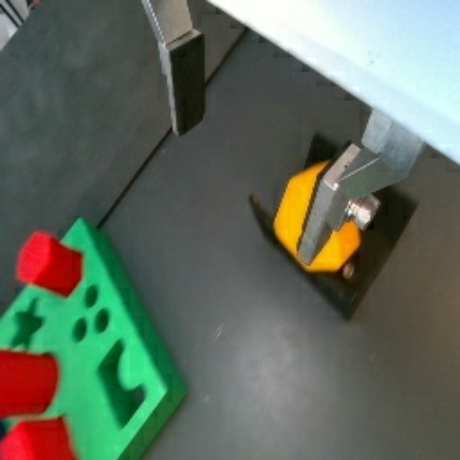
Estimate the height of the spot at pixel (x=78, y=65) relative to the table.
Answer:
4 in
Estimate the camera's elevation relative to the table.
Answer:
13 in
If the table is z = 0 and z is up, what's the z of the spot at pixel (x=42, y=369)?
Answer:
3 in
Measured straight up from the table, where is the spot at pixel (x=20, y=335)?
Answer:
2 in
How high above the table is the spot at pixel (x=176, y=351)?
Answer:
0 in
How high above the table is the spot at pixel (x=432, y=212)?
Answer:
0 in
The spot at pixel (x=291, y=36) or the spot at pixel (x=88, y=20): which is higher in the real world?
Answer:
the spot at pixel (x=291, y=36)
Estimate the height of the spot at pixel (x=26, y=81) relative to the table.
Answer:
5 in
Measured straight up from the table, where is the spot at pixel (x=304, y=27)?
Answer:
10 in
